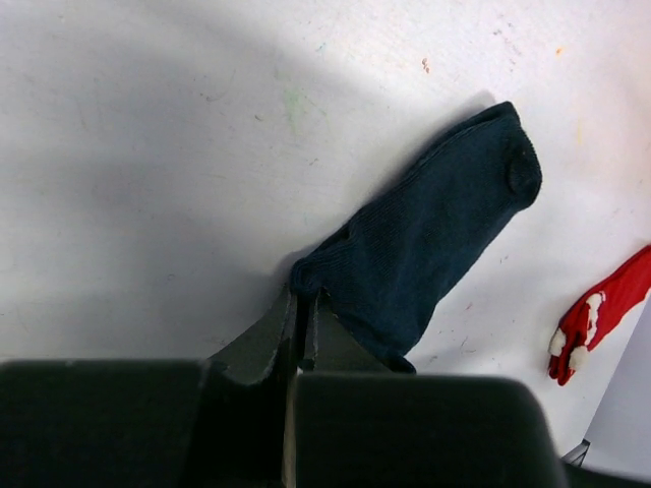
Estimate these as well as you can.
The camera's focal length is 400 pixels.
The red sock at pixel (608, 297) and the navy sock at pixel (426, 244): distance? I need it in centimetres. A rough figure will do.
They're about 34 cm apart.
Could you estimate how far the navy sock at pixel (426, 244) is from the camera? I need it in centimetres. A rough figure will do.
Its depth is about 17 cm.
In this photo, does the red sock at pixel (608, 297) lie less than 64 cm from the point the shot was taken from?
yep
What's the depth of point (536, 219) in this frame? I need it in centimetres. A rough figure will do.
Approximately 26 cm.
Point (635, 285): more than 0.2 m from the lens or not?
yep
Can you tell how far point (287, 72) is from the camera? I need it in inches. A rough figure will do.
Roughly 5 in from the viewpoint.
